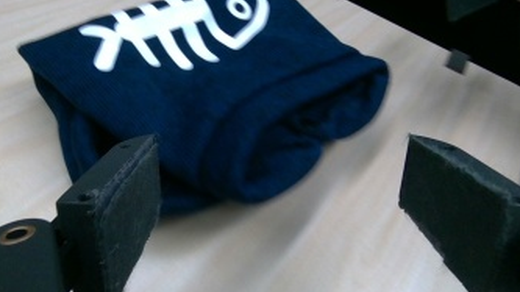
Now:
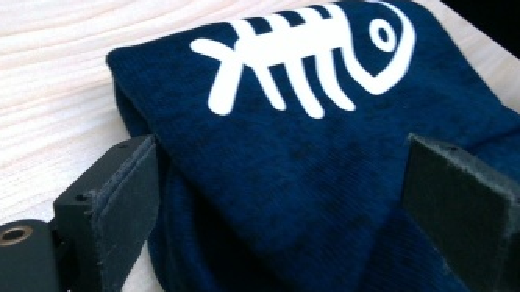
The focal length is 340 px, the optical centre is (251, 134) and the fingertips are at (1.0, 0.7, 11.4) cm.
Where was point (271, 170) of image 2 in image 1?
[144, 99]
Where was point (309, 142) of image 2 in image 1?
[178, 83]
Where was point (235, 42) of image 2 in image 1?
[114, 25]
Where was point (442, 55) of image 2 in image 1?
[293, 16]
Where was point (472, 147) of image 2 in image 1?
[306, 69]
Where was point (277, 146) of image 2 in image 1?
[151, 86]
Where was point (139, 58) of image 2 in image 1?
[41, 44]
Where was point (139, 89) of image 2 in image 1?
[42, 62]
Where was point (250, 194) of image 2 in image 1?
[127, 112]
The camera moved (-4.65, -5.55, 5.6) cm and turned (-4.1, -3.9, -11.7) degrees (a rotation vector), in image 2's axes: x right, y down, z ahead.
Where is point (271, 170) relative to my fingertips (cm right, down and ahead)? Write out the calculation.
Match in image 1: (144, 99)
Lens distortion: small
Corrected for the turn = (144, 99) rotated by (4.1, 3.9, 11.7) degrees = (179, 57)
Shift in y = 57 - 170 = -113 px
Pixels from centre = 57 - 134 = -77 px
Depth = (focal length * move down - pixels from centre * move ahead) / shift = (340 * (-5.55) - (-77) * 5.6) / (-113) = (-1887 - (-431.2)) / (-113) = -1455.8 / (-113) = 12.9 cm
Right of the camera = (x - centre x) * depth / focal length = (271 - 251) * 12.9 / 340 = 0.8 cm
Down from the camera = (y - centre y) * depth / focal length = (170 - 134) * 12.9 / 340 = 1.4 cm
From the fingertips = (right, down, depth) - fingertips = (0.8, 1.4, 12.9) - (1.0, 0.7, 11.4) = (-0.2, 0.7, 1.5) cm
Between the fingers? maybe
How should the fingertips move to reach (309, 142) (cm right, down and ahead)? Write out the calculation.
Match in image 1: (178, 83)
Lens distortion: small
Corrected for the turn = (178, 83) rotated by (4.1, 3.9, 11.7) degrees = (215, 47)
Shift in y = 47 - 142 = -95 px
Pixels from centre = 47 - 134 = -87 px
Depth = (focal length * move down - pixels from centre * move ahead) / shift = (340 * (-5.55) - (-87) * 5.6) / (-95) = (-1887 - (-487.2)) / (-95) = -1399.8 / (-95) = 14.7 cm
Right of the camera = (x - centre x) * depth / focal length = (309 - 251) * 14.7 / 340 = 2.5 cm
Down from the camera = (y - centre y) * depth / focal length = (142 - 134) * 14.7 / 340 = 0.3 cm
From the fingertips = (right, down, depth) - fingertips = (2.5, 0.3, 14.7) - (1.0, 0.7, 11.4) = (1.5, -0.4, 3.3) cm
Between the fingers? no
